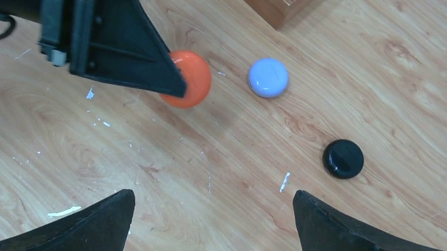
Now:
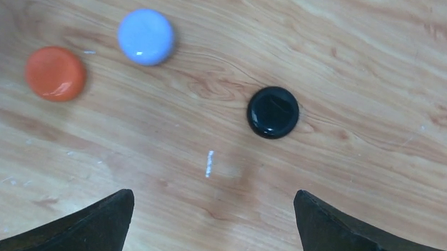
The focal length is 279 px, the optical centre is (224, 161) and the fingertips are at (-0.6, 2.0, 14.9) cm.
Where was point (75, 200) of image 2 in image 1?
[173, 175]
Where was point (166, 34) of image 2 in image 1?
[283, 81]
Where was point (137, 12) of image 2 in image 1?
[269, 60]
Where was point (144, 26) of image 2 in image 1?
[271, 70]
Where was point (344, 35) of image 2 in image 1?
[402, 123]
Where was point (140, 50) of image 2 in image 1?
[262, 84]
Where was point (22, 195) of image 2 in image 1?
[133, 157]
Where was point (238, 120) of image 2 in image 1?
[314, 157]
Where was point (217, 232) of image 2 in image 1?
[275, 238]
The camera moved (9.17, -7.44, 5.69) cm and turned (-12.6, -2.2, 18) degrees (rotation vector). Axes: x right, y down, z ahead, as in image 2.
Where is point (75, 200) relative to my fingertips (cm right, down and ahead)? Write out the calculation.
Same point in image 1: (173, 175)
Lens distortion: small
With the camera's turn undone = (173, 175) rotated by (12.6, 2.2, -18) degrees = (181, 128)
Parallax in x = 181 - 75 = 106 px
Pixels from centre = 181 - 224 = -43 px
Depth = (focal length · move right - pixels from centre · move ahead) / parallax = (279 · 9.17 - (-43) · 5.69) / 106 = (2558.43 - (-244.67)) / 106 = 2803.1 / 106 = 26.4 cm
Right of the camera ≈ -14.3 cm
Down from the camera ≈ 3.7 cm
Offset = (right, down, depth) - fingertips = (-14.3, 3.7, 26.4) - (-0.6, 2.0, 14.9) = (-13.7, 1.7, 11.5) cm
Would the fingertips close on that exact spot? no
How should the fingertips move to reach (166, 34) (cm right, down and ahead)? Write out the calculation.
Same point in image 1: (283, 81)
Lens distortion: small
With the camera's turn undone = (283, 81) rotated by (12.6, 2.2, -18) degrees = (260, -10)
Parallax in x = 260 - 166 = 94 px
Pixels from centre = 260 - 224 = 36 px
Depth = (focal length · move right - pixels from centre · move ahead) / parallax = (279 · 9.17 - 36 · 5.69) / 94 = (2558.43 - 204.84) / 94 = 2353.59 / 94 = 25.0 cm
Right of the camera ≈ -5.4 cm
Down from the camera ≈ -11.5 cm
Offset = (right, down, depth) - fingertips = (-5.4, -11.5, 25.0) - (-0.6, 2.0, 14.9) = (-4.8, -13.5, 10.1) cm
Would the fingertips close on that exact spot? no
